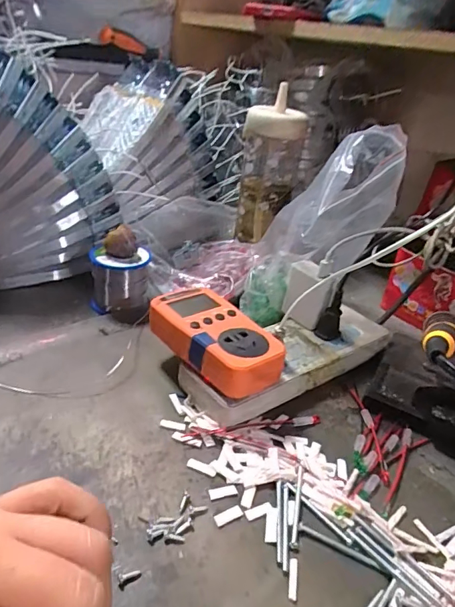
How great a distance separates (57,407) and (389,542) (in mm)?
270

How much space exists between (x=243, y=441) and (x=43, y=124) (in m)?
0.370

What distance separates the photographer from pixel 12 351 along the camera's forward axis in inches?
16.92

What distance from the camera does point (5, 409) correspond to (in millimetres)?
370

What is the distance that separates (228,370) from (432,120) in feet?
1.937

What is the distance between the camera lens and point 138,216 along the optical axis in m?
0.613

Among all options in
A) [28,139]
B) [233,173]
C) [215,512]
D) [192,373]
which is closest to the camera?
[215,512]

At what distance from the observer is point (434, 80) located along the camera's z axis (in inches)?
25.86

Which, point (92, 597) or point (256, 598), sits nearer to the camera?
point (92, 597)

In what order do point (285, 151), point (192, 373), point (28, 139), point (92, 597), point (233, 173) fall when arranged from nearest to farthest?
1. point (92, 597)
2. point (192, 373)
3. point (28, 139)
4. point (285, 151)
5. point (233, 173)

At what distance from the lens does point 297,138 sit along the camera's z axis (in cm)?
59.1

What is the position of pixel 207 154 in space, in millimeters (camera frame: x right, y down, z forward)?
(-28, -213, 657)

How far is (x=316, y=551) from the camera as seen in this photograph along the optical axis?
299 millimetres

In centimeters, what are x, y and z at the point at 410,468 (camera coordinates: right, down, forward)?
(14.8, 13.3, 37.0)

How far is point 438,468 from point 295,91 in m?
0.535

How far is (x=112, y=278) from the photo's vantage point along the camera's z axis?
490mm

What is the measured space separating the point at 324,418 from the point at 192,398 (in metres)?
0.119

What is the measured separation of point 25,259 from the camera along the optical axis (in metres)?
0.528

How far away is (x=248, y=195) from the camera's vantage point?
2.044 ft

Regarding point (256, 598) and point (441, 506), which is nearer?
point (256, 598)

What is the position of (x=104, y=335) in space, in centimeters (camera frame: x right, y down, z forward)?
(-12.7, 3.3, 47.1)

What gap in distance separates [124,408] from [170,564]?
0.140m
